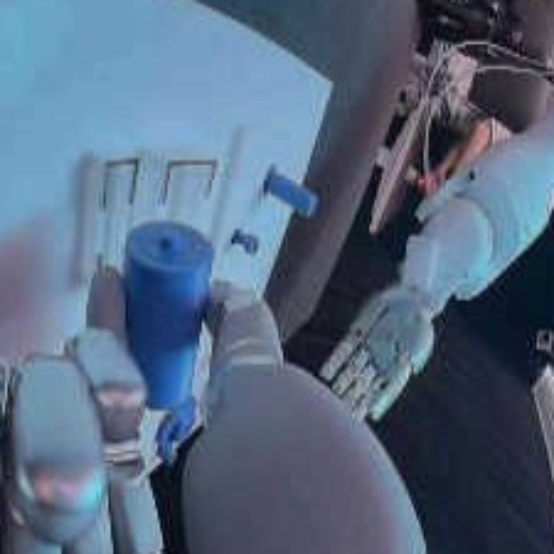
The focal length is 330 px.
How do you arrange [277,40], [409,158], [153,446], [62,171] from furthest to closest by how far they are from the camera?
1. [409,158]
2. [153,446]
3. [277,40]
4. [62,171]

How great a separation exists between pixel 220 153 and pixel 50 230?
12.3 centimetres

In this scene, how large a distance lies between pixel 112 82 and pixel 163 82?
0.104 feet

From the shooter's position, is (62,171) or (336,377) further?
(336,377)

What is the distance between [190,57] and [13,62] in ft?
0.31

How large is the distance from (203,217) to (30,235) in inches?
4.93

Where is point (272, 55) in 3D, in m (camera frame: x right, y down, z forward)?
(0.004, -0.126, 0.229)

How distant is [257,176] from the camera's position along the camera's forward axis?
275 mm

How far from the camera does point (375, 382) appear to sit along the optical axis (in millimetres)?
399

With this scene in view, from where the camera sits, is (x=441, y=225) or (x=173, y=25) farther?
(x=441, y=225)

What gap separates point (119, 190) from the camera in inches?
5.50

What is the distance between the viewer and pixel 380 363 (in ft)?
1.32

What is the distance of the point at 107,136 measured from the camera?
0.442 ft

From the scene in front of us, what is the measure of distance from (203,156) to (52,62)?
0.363ft

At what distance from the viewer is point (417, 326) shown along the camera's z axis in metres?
0.39

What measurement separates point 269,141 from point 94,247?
16.7 cm

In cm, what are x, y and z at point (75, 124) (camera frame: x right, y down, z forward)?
(-7.8, -5.5, 11.7)

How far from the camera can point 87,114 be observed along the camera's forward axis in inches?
4.76

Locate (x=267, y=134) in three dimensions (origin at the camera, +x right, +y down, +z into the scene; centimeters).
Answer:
(-0.4, -9.1, 26.6)

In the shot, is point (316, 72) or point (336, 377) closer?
point (316, 72)

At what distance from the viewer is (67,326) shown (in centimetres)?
15.1

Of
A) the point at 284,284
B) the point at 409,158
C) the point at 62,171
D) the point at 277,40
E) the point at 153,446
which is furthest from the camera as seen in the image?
the point at 409,158

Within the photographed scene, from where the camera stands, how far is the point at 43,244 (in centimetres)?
12.1
